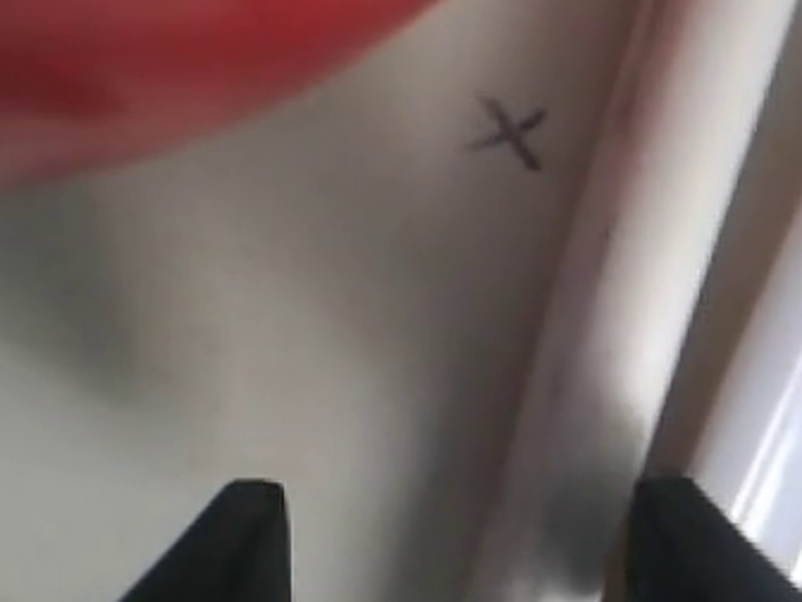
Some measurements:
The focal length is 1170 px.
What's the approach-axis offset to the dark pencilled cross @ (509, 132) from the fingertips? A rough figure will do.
3 cm in the pointing direction.

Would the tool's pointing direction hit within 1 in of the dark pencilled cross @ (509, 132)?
No.

